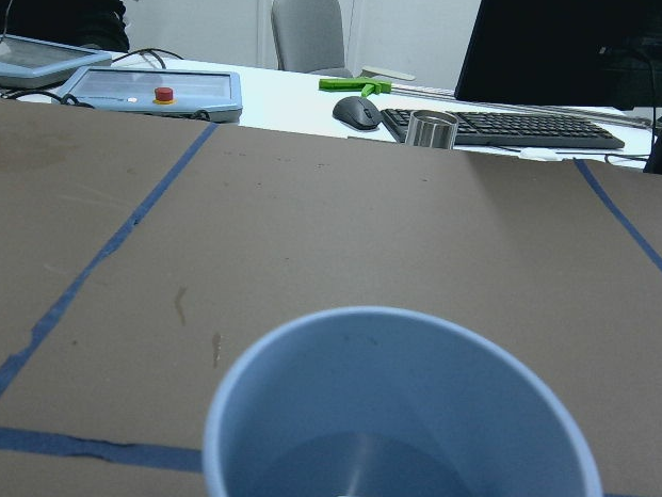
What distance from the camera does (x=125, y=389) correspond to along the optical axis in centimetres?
23.4

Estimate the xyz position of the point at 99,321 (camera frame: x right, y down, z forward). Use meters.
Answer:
(-0.126, 0.040, 0.270)

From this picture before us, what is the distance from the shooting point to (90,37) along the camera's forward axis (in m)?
1.42

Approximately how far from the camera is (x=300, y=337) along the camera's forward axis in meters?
0.13

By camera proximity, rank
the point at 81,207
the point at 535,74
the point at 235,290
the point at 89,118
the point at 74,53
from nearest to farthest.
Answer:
the point at 235,290 → the point at 81,207 → the point at 89,118 → the point at 535,74 → the point at 74,53

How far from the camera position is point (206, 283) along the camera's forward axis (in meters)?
0.31

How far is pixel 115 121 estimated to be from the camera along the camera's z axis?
0.52 metres

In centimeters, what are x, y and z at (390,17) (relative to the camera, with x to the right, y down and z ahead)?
(27.0, -104.6, 223.0)

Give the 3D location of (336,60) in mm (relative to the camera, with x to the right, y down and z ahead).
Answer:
(19, -662, 1733)

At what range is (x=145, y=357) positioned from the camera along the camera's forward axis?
25.2cm

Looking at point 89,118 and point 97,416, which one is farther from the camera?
point 89,118

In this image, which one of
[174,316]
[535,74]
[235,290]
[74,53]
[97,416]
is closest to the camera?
[97,416]

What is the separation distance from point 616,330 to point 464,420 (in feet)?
0.74

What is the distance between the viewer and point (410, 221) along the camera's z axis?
402 mm

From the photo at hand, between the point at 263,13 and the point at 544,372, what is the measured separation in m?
2.32

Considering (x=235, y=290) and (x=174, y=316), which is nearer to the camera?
(x=174, y=316)

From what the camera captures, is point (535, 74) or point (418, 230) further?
point (535, 74)

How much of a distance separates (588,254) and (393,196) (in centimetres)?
16.3

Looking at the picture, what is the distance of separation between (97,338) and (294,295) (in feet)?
0.37

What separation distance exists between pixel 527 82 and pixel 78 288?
0.55 m

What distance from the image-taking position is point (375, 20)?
2.24 meters

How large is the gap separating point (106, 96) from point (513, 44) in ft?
2.04

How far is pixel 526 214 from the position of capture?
0.43 meters
